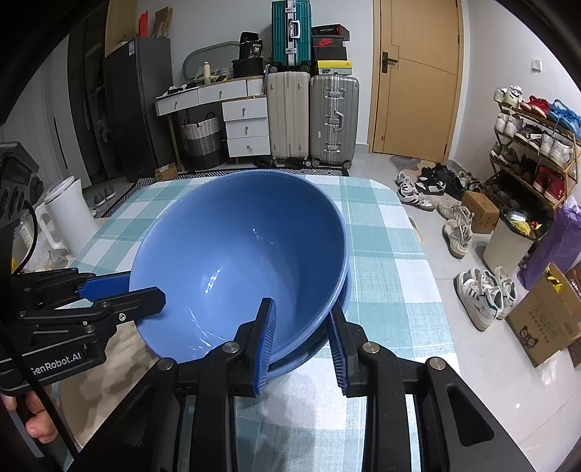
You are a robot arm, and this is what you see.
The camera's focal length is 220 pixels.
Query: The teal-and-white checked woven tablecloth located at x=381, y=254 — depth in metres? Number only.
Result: 0.34
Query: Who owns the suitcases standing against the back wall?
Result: I can't tell from the photo who owns the suitcases.
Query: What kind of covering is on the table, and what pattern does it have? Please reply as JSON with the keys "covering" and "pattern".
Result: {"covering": "tablecloth", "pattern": "checked"}
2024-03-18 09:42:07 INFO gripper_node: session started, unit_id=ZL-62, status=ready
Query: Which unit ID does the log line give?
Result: ZL-62
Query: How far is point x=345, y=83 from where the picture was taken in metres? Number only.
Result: 1.31
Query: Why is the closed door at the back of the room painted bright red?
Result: The door at the back isn't red; it's a light wood-brown colour.
